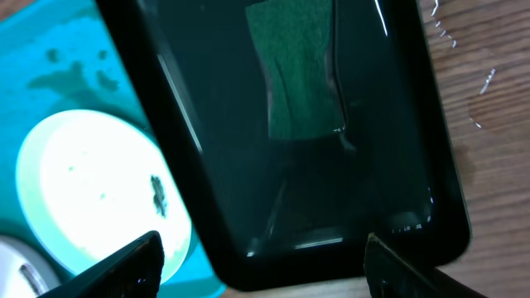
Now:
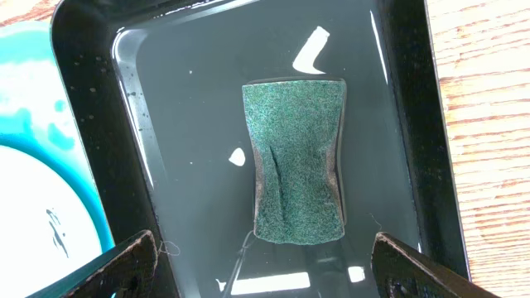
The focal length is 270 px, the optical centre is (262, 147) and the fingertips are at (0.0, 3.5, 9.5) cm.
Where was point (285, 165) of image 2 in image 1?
[288, 72]
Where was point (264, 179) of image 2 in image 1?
[272, 87]
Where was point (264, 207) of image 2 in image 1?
[274, 111]
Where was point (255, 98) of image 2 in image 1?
[257, 17]
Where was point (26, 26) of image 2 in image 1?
out of view
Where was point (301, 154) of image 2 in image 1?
[299, 60]
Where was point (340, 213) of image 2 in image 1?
[340, 107]
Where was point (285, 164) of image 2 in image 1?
[288, 71]
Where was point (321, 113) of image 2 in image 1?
[314, 20]
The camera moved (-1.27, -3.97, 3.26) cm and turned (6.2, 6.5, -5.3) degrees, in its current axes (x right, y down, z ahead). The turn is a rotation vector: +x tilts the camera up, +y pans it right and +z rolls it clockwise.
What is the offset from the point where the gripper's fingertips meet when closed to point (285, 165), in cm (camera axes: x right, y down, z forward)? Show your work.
Match in image 1: (288, 72)
Lens distortion: small
Corrected for the turn = (288, 72) rotated by (-6.2, -6.5, 5.3) degrees = (262, 104)
Parallax in y = 104 - 165 = -61 px
Pixels from centre = 104 - 147 = -43 px
Depth = (focal length · move down - pixels from centre · move ahead) / parallax = (270 · (-3.97) - (-43) · 3.26) / (-61) = (-1071.9 - (-140.18)) / (-61) = -931.72 / (-61) = 15.3 cm
Right of the camera = (x - centre x) · depth / focal length = (285 - 262) · 15.3 / 270 = 1.3 cm
Down from the camera = (y - centre y) · depth / focal length = (165 - 147) · 15.3 / 270 = 1.0 cm
Offset = (right, down, depth) - fingertips = (1.3, 1.0, 15.3) - (0.0, 3.5, 9.5) = (1.3, -2.5, 5.8) cm
Between the fingers? no
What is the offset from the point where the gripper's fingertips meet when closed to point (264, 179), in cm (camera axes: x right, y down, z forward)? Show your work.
Match in image 1: (272, 87)
Lens distortion: small
Corrected for the turn = (272, 87) rotated by (-6.2, -6.5, 5.3) degrees = (246, 117)
Parallax in y = 117 - 179 = -62 px
Pixels from centre = 117 - 147 = -30 px
Depth = (focal length · move down - pixels from centre · move ahead) / parallax = (270 · (-3.97) - (-30) · 3.26) / (-62) = (-1071.9 - (-97.8)) / (-62) = -974.1 / (-62) = 15.7 cm
Right of the camera = (x - centre x) · depth / focal length = (264 - 262) · 15.7 / 270 = 0.1 cm
Down from the camera = (y - centre y) · depth / focal length = (179 - 147) · 15.7 / 270 = 1.9 cm
Offset = (right, down, depth) - fingertips = (0.1, 1.9, 15.7) - (0.0, 3.5, 9.5) = (0.1, -1.6, 6.2) cm
Between the fingers? no
